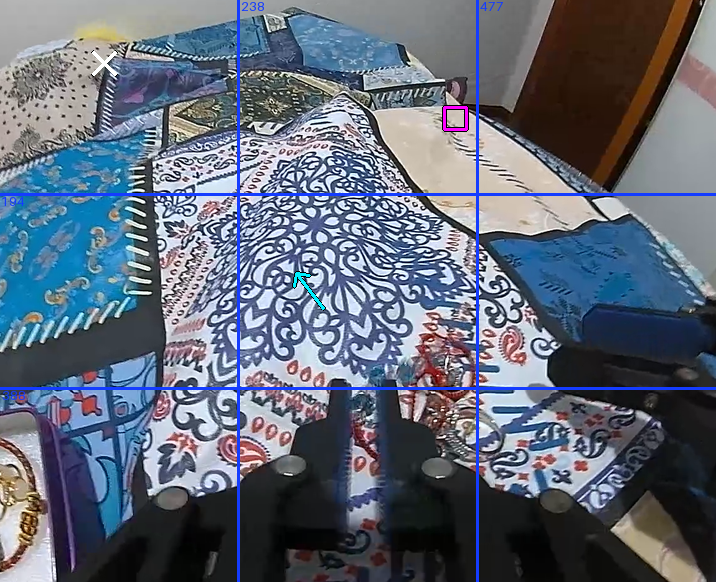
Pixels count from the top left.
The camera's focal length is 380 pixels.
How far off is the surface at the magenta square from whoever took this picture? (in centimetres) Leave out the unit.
36.0
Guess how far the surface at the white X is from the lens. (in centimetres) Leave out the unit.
40.1
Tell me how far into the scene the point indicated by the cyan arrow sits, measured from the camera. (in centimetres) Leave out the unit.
14.6
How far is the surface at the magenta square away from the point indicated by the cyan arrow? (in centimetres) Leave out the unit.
30.2
